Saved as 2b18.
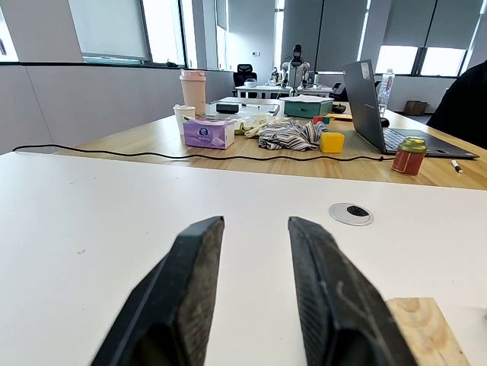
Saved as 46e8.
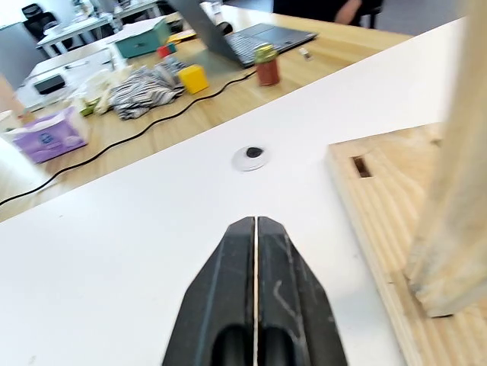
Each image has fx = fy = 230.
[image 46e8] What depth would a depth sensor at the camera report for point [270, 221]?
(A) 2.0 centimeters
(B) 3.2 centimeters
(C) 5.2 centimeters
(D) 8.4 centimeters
(D) 8.4 centimeters
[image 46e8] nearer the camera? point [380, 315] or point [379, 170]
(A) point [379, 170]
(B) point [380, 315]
(B) point [380, 315]
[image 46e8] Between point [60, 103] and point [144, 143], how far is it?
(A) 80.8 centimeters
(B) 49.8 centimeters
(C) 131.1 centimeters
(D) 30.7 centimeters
(B) 49.8 centimeters
